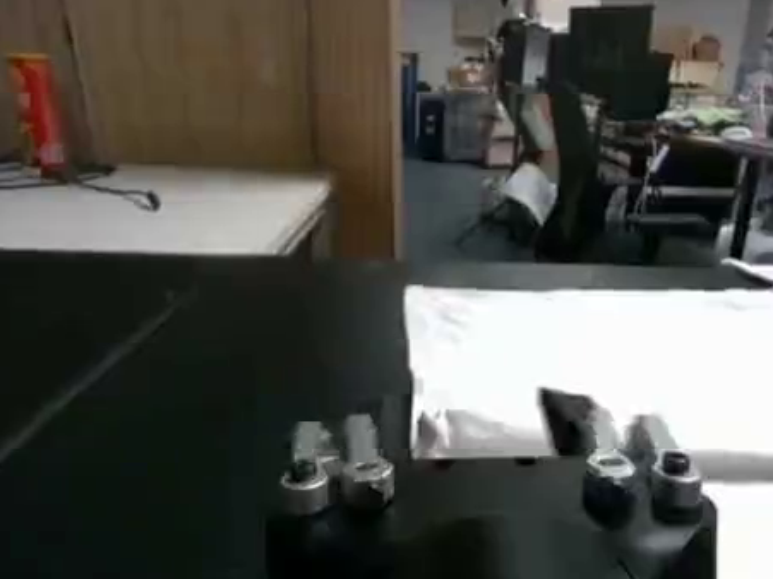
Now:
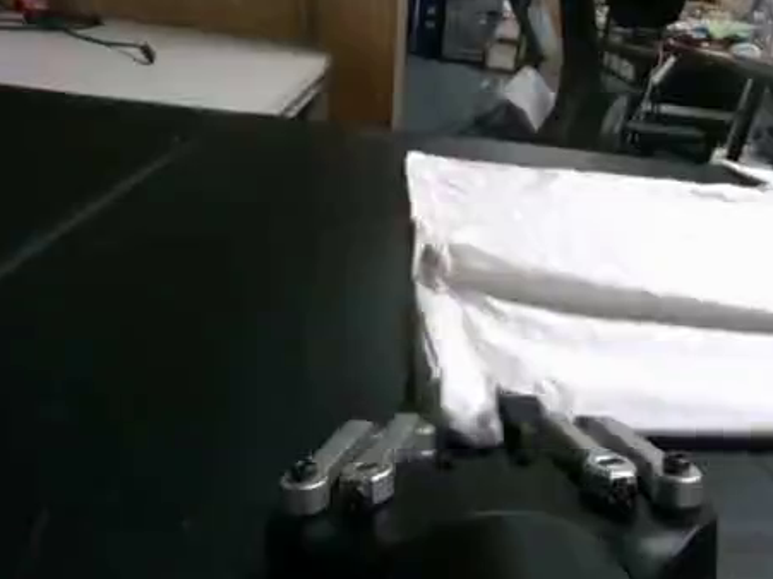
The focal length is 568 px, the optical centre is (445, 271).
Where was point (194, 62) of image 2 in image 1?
[198, 203]
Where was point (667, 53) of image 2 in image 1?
[660, 142]
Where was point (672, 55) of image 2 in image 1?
[665, 144]
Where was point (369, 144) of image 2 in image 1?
[368, 279]
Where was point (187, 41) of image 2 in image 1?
[194, 182]
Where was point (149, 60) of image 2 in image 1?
[155, 207]
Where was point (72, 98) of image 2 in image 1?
[75, 257]
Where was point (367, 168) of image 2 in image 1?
[365, 309]
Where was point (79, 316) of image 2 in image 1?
[47, 531]
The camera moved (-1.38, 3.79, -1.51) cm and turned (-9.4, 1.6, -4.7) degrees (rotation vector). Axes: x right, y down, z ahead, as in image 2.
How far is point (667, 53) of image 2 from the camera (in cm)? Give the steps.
Match in image 1: (660, 142)
Lens distortion: small
Corrected for the turn = (660, 142) rotated by (9.4, -1.6, 4.7) degrees = (666, 60)
Disparity in y = 60 - 53 = 7 px, too small to triangulate
Depth by eye: about 223.1 cm
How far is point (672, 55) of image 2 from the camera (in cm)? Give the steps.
Match in image 1: (665, 144)
Lens distortion: small
Corrected for the turn = (665, 144) rotated by (9.4, -1.6, 4.7) degrees = (671, 63)
Disparity in y = 63 - 55 = 8 px, too small to triangulate
Depth by eye: about 220.8 cm
